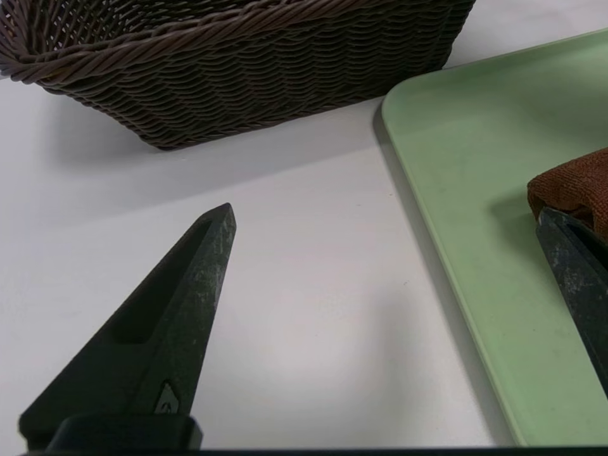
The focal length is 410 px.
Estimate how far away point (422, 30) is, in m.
0.253
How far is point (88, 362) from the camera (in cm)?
6.7
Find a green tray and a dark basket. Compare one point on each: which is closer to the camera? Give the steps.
Green tray: pixel (491, 119), depth ~ 28.1 cm
Dark basket: pixel (201, 70), depth ~ 23.9 cm
Comparison: 23.9 < 28.1
Answer: dark basket
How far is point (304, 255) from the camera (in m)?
0.243
